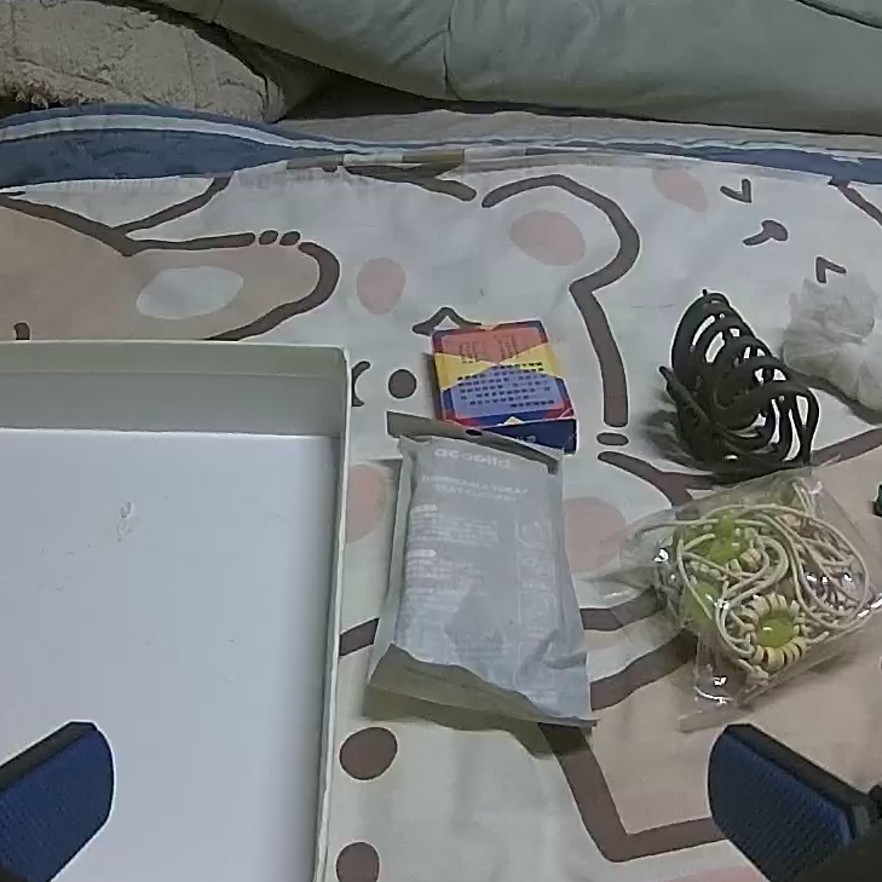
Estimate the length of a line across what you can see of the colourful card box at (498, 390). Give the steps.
Actual span ≈ 6.1 cm
Opposite edges: (438, 397), (564, 384)
Span in pixels = √((564 - 438)² + (397 - 384)²) = 127 px
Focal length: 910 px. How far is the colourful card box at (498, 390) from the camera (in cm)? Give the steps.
Depth = focal length · actual span / span in pixels = 910 · 6.1 / 127 = 43.7 cm
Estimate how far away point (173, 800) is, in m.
0.289
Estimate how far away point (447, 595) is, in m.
0.326
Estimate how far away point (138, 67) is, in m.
0.607
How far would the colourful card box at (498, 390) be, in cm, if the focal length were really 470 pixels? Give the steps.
Depth = focal length · actual span / span in pixels = 470 · 6.1 / 127 = 22.6 cm
